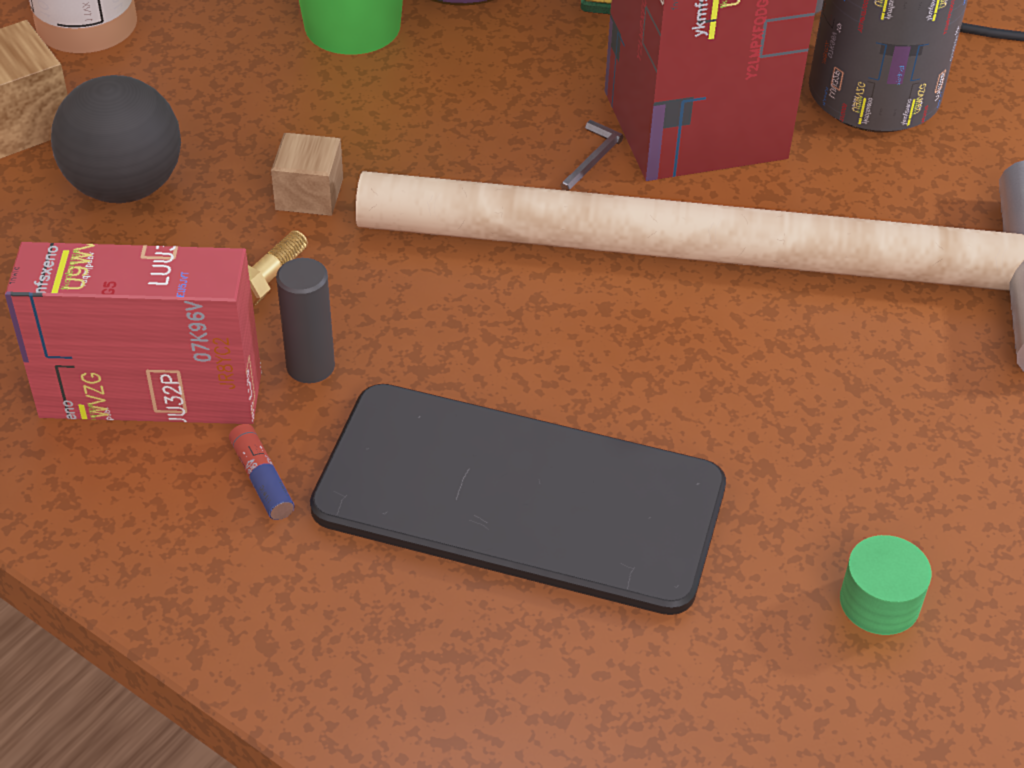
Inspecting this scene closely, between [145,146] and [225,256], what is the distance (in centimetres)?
11.7

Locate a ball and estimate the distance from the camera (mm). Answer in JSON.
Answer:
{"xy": [115, 139], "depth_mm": 751}

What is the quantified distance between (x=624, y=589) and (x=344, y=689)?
0.358 ft

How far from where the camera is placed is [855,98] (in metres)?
0.82

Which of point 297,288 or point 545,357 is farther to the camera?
point 545,357

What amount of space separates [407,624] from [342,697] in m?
0.04

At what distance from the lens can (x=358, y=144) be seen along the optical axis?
0.82 m

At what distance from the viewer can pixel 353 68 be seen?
86.2 centimetres

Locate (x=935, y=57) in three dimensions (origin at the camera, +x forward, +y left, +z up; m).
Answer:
(0.802, -0.195, 0.151)

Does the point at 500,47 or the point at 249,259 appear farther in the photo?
the point at 500,47

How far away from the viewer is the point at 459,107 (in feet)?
2.77

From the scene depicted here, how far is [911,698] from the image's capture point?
0.62m

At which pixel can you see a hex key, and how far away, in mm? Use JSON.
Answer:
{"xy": [596, 155], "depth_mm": 814}

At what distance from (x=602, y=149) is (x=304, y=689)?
0.32 meters

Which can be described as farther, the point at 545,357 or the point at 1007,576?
the point at 545,357

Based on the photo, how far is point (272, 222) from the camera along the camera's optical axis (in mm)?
785

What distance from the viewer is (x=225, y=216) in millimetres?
787

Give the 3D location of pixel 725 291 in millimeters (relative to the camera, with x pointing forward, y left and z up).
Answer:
(762, -94, 41)

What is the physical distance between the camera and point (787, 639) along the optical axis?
640mm
